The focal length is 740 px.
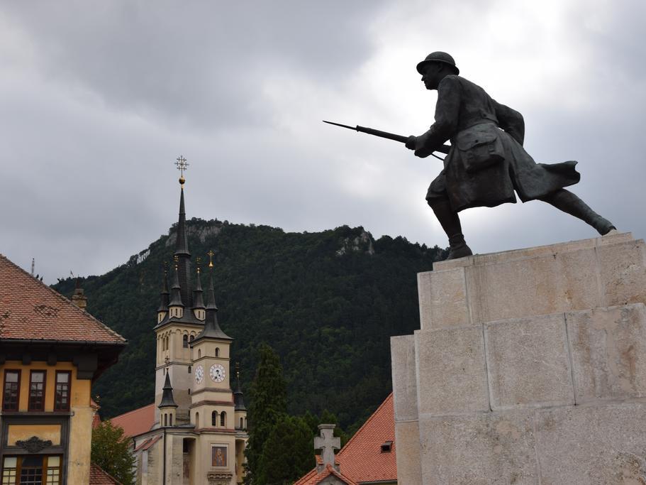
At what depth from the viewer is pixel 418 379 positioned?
7001mm

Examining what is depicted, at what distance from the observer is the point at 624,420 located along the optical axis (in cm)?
604

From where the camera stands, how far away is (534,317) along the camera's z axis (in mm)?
6625

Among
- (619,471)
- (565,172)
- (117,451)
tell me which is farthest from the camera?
(117,451)

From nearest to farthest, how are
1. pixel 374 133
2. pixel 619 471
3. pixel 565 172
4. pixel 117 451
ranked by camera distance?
pixel 619 471 < pixel 565 172 < pixel 374 133 < pixel 117 451

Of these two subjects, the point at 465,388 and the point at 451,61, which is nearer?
the point at 465,388

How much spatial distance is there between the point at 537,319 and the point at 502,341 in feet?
1.21

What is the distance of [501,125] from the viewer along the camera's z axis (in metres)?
7.95

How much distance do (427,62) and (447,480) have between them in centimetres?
428

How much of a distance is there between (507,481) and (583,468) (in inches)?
25.4

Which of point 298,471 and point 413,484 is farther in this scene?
point 298,471

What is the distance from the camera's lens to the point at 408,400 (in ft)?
23.6

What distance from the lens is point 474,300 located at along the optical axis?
276 inches

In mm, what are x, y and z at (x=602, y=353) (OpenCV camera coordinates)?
(2362, 941, 6239)

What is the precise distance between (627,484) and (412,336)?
7.55ft

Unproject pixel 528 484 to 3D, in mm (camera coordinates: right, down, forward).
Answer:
(1743, 2049, 6259)

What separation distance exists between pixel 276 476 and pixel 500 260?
56.3 metres

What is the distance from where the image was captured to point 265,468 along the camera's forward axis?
60.7 m

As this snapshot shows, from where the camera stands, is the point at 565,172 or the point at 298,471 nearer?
the point at 565,172

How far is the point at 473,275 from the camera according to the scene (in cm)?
709

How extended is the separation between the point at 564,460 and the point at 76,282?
3945 centimetres

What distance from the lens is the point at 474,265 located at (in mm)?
7129

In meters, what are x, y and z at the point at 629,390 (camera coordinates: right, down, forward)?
(2.52, 1.22, 6.07)
